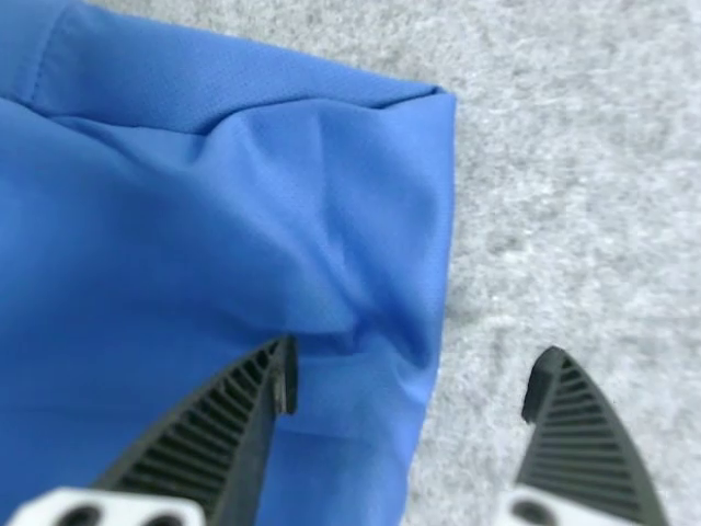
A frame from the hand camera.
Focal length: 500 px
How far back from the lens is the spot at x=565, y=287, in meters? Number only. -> 0.154
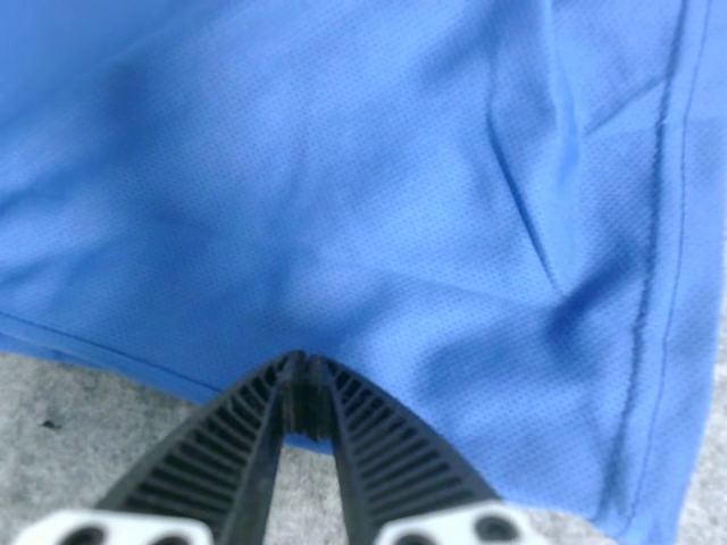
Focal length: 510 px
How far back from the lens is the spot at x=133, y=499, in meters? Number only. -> 0.079
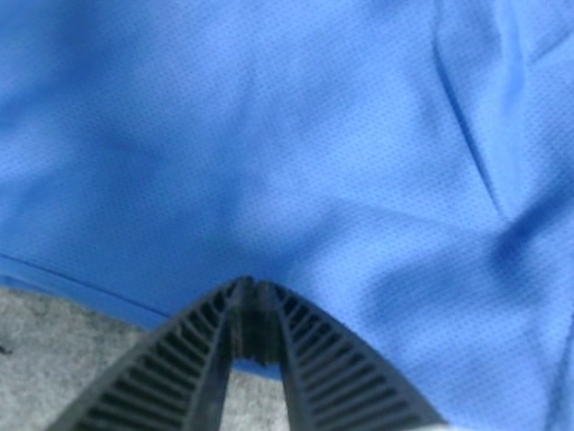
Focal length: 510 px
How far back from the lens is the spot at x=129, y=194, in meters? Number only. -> 0.160
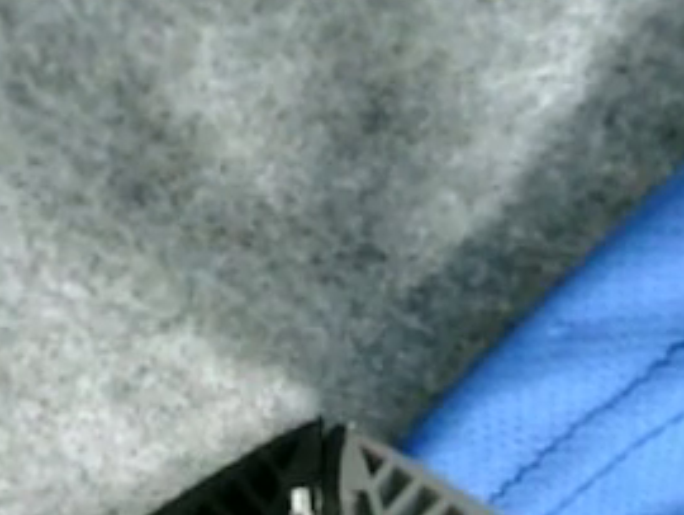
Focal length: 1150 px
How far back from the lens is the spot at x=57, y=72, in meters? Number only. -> 0.123
